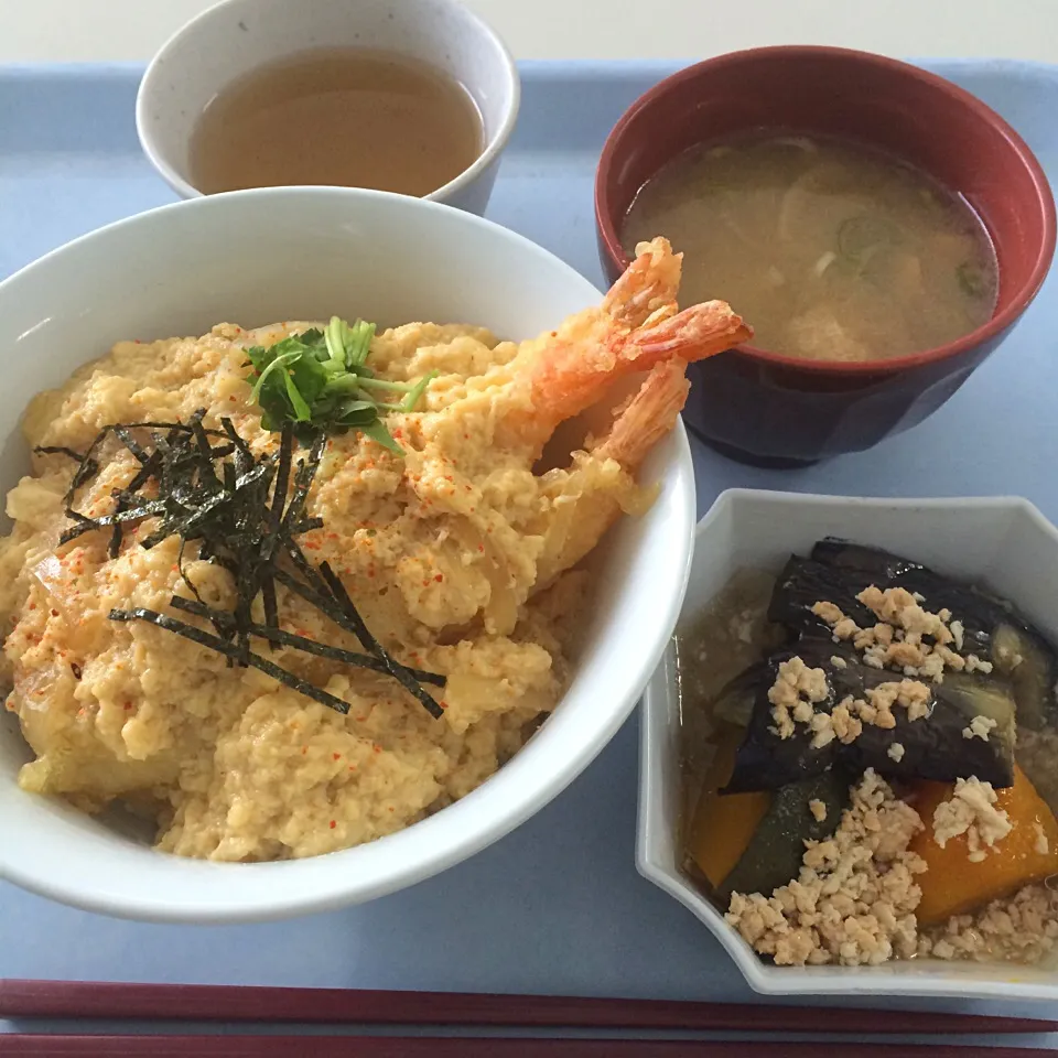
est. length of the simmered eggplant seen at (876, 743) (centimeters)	6.2
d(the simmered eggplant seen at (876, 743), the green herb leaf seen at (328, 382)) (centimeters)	15.1
